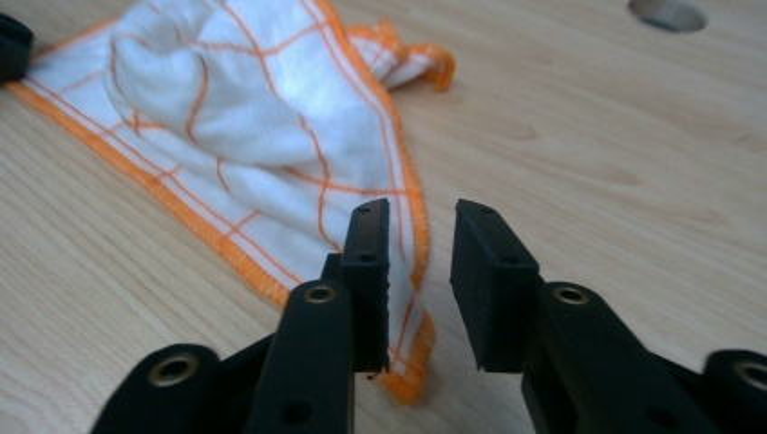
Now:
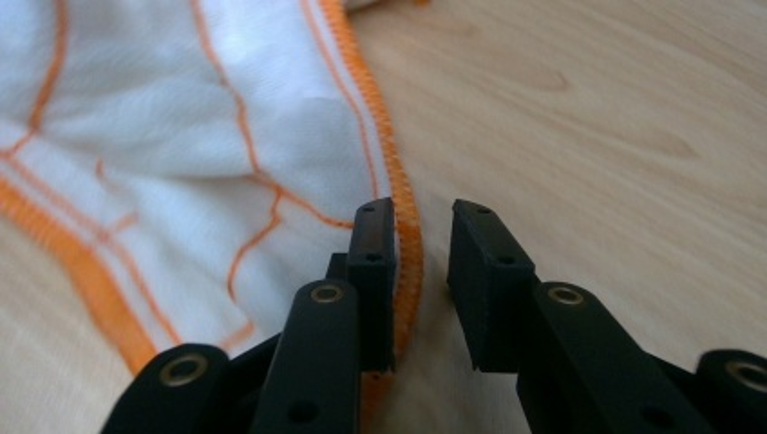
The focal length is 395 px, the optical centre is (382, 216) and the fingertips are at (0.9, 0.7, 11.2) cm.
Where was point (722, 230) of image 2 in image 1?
[663, 238]
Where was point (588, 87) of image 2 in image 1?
[551, 136]
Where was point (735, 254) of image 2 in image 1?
[674, 255]
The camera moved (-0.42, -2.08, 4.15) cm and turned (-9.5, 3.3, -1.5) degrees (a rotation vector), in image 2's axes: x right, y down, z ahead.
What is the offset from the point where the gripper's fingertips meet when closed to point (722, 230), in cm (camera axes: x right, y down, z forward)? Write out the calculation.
Same point in image 1: (663, 238)
Lens distortion: small
Corrected for the turn = (663, 238) rotated by (9.5, -3.3, 1.5) degrees = (631, 180)
Disparity in x = 631 - 722 = -91 px
Pixels from centre = 631 - 382 = 249 px
Depth = (focal length × move right - pixels from centre × move ahead) / disparity = (395 × (-0.42) - 249 × 4.15) / (-91) = (-165.9 - 1033.35) / (-91) = -1199.25 / (-91) = 13.2 cm
Right of the camera = (x - centre x) × depth / focal length = (722 - 382) × 13.2 / 395 = 11.4 cm
Down from the camera = (y - centre y) × depth / focal length = (230 - 216) × 13.2 / 395 = 0.5 cm
Offset = (right, down, depth) - fingertips = (11.4, 0.5, 13.2) - (0.9, 0.7, 11.2) = (10.5, -0.2, 2.0) cm
Between the fingers? no
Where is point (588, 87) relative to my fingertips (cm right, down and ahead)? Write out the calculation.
Same point in image 1: (551, 136)
Lens distortion: small
Corrected for the turn = (551, 136) rotated by (9.5, -3.3, 1.5) degrees = (535, 72)
Disparity in x = 535 - 588 = -53 px
Pixels from centre = 535 - 382 = 153 px
Depth = (focal length × move right - pixels from centre × move ahead) / disparity = (395 × (-0.42) - 153 × 4.15) / (-53) = (-165.9 - 634.95) / (-53) = -800.85 / (-53) = 15.1 cm
Right of the camera = (x - centre x) × depth / focal length = (588 - 382) × 15.1 / 395 = 7.9 cm
Down from the camera = (y - centre y) × depth / focal length = (87 - 216) × 15.1 / 395 = -4.9 cm
Offset = (right, down, depth) - fingertips = (7.9, -4.9, 15.1) - (0.9, 0.7, 11.2) = (7.0, -5.6, 3.9) cm
Between the fingers? no
